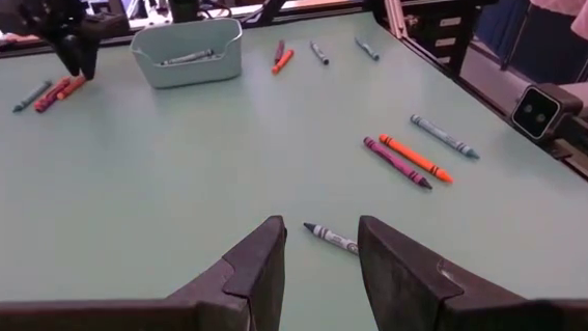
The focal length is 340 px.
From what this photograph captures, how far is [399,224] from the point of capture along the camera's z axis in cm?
29.0

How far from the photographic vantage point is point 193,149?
0.373m

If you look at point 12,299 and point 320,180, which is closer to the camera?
point 12,299

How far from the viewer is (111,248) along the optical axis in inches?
10.79

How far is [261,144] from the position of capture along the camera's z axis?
376 millimetres

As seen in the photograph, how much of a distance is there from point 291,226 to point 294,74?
288 millimetres

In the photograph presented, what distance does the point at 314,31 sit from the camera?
640mm

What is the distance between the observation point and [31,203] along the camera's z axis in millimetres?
313

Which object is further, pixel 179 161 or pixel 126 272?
pixel 179 161

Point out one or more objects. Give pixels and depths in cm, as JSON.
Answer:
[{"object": "teal crayon", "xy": [331, 240], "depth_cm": 27.4}]

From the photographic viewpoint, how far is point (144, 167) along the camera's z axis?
1.150 feet

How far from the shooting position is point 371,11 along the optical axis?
2.281 ft

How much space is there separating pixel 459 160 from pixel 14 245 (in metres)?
0.420

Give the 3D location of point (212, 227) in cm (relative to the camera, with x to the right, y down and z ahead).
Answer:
(-7.1, 5.4, 28.9)

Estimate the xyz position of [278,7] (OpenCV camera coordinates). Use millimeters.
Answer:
(-30, -303, 652)

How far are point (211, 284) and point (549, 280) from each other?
282 millimetres

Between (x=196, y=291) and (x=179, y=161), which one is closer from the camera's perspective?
(x=196, y=291)

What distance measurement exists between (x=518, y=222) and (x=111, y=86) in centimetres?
53.6
